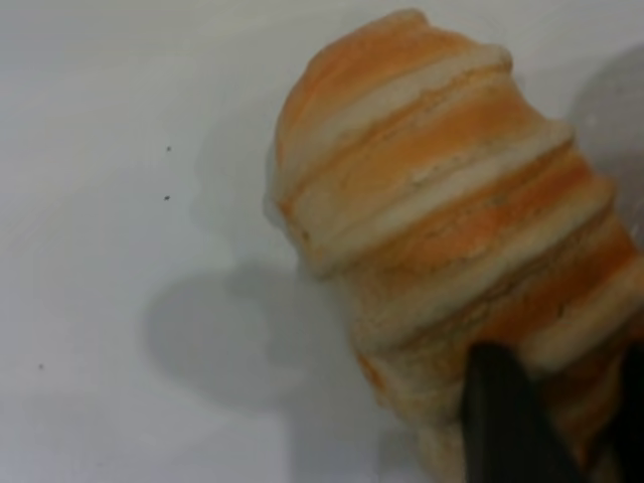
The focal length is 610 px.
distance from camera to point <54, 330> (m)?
0.138m
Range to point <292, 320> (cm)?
14.2cm
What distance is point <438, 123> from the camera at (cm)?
11.1cm
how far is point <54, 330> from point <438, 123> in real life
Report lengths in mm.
94mm
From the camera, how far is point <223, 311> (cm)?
14.1cm
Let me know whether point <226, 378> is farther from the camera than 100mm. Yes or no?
Yes
